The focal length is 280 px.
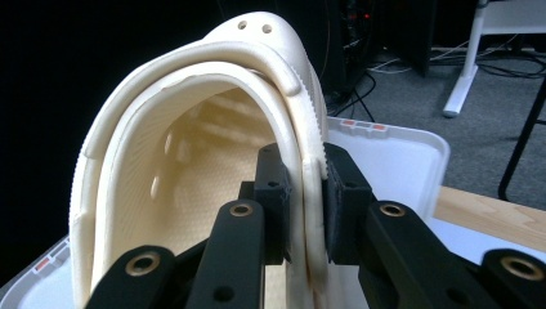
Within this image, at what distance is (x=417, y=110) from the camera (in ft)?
4.83

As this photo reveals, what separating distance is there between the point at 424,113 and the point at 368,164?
4.682 ft

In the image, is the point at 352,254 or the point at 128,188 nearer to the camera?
the point at 352,254

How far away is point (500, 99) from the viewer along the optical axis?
137.4 centimetres

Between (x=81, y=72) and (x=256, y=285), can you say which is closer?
(x=256, y=285)

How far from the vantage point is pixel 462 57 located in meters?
1.68

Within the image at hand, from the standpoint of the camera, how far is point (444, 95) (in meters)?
1.50

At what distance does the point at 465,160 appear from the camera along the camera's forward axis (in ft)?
3.81

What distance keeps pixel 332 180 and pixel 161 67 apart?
0.228ft

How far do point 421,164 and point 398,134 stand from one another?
34mm

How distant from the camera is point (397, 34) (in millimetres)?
1626

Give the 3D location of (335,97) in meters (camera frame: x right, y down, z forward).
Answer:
(0.385, -0.349, 1.712)

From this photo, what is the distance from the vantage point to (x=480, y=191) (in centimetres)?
104.5

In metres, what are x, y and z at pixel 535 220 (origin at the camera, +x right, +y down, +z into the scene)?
(0.313, 0.080, 0.332)

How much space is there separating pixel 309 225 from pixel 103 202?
7.8cm

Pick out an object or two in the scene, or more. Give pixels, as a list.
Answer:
- clog [193, 161]

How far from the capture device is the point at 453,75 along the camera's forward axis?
1616 mm

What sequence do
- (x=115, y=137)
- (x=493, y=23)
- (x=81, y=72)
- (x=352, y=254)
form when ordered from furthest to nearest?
(x=493, y=23) > (x=81, y=72) > (x=115, y=137) > (x=352, y=254)
